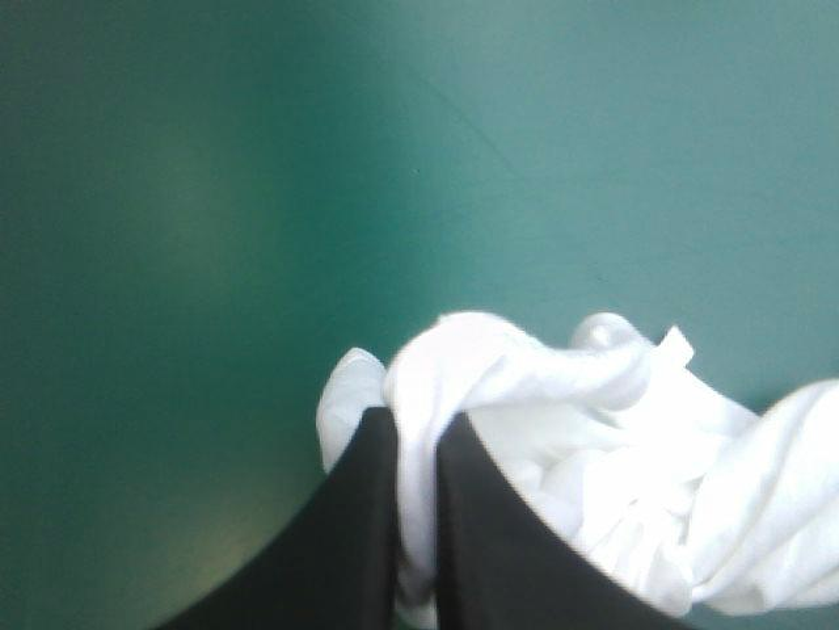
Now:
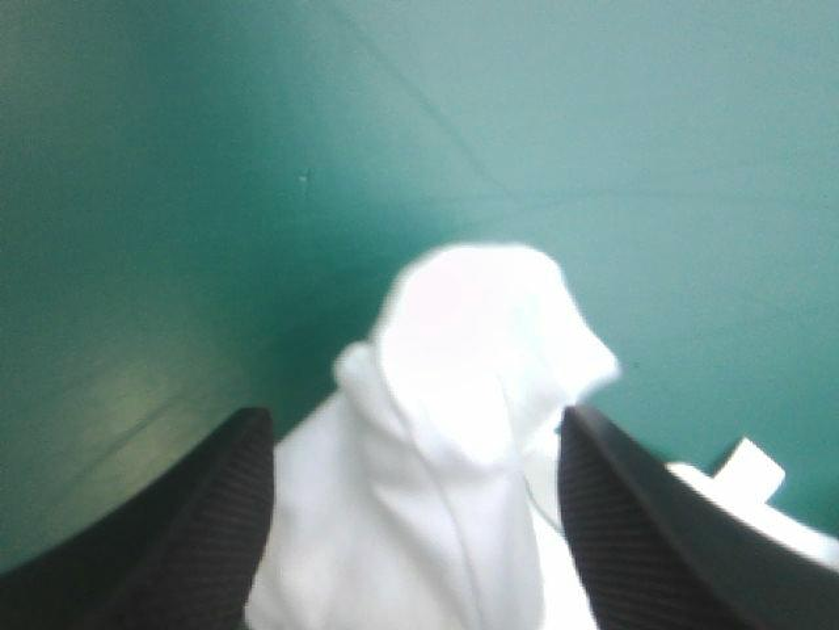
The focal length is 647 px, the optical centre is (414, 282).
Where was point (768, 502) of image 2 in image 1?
[686, 366]
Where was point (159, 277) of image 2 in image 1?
[328, 218]
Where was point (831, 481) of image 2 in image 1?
[735, 357]
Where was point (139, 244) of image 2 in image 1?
[321, 201]
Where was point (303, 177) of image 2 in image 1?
[409, 168]
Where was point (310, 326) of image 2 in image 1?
[405, 246]
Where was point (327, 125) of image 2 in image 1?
[424, 142]
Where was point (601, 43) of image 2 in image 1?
[574, 101]
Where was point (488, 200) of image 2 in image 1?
[510, 180]
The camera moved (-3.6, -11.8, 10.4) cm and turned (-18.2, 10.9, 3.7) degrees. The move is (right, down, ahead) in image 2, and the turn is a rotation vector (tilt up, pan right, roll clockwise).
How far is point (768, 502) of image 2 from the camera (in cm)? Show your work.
In image 1: (686, 366)
Lens distortion: small
Without the rotation = (686, 366) rotated by (18.2, -10.9, -3.7) degrees = (550, 146)
Shift in y = 146 - 502 = -356 px
Pixels from centre = 146 - 282 = -136 px
Depth = (focal length * move down - pixels from centre * move ahead) / shift = (647 * (-11.8) - (-136) * 10.4) / (-356) = (-7634.6 - (-1414.4)) / (-356) = -6220.2 / (-356) = 17.5 cm
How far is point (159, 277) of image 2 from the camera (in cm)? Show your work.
In image 1: (328, 218)
Lens distortion: small
Without the rotation = (328, 218) rotated by (18.2, -10.9, -3.7) degrees = (171, -2)
Shift in y = -2 - 277 = -279 px
Pixels from centre = -2 - 282 = -284 px
Depth = (focal length * move down - pixels from centre * move ahead) / shift = (647 * (-11.8) - (-284) * 10.4) / (-279) = (-7634.6 - (-2953.6)) / (-279) = -4681 / (-279) = 16.8 cm
